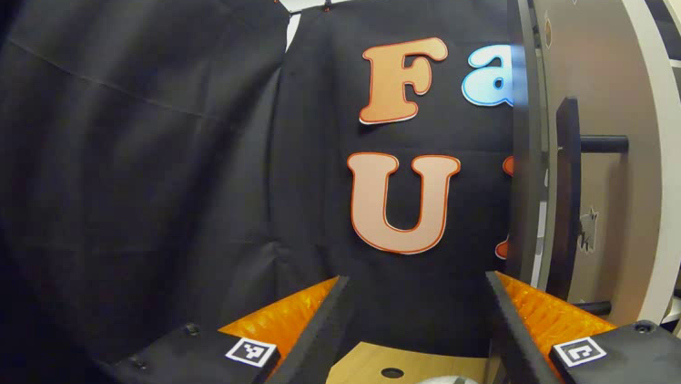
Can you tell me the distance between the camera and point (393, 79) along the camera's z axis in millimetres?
800

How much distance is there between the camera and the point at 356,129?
852 mm

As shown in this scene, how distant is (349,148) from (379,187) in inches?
6.43

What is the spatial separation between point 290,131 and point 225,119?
228mm

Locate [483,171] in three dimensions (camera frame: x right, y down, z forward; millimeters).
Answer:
(376, -56, 700)

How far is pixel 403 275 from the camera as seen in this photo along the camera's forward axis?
819 mm

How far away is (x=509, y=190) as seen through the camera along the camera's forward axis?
0.674 m

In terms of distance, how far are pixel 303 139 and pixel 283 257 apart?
0.416 metres

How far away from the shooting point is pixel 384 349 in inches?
33.18

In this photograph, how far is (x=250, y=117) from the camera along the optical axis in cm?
80.9

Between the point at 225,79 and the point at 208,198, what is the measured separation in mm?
345

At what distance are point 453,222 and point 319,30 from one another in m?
0.868

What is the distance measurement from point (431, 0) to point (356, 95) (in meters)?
0.465

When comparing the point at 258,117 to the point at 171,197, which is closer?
the point at 171,197

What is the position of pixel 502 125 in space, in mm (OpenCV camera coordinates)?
(428, -196, 671)

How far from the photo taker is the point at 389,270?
0.837m

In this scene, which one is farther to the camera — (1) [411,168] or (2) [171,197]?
(1) [411,168]

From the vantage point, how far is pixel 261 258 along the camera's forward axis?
83.8 cm

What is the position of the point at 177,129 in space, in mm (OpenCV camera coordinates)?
(-383, -138, 583)

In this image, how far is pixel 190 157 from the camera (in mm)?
630
